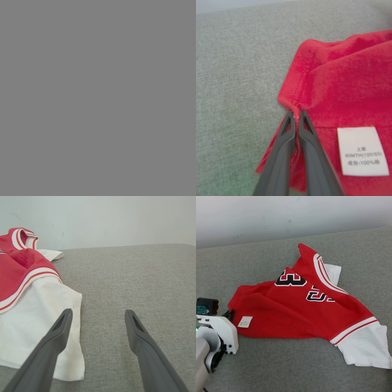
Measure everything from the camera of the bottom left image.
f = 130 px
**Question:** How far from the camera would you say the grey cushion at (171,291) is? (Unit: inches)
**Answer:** That's 8.2 inches.

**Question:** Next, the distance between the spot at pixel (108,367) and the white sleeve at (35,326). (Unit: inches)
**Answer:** It comes to 3.4 inches.

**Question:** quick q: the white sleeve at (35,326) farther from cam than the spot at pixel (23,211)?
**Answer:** Nope.

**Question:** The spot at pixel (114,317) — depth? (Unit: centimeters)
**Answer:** That's 17.2 centimeters.

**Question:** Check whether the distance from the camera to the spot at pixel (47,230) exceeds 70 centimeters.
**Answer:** Nope.

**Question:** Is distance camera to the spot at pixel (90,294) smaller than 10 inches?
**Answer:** Yep.

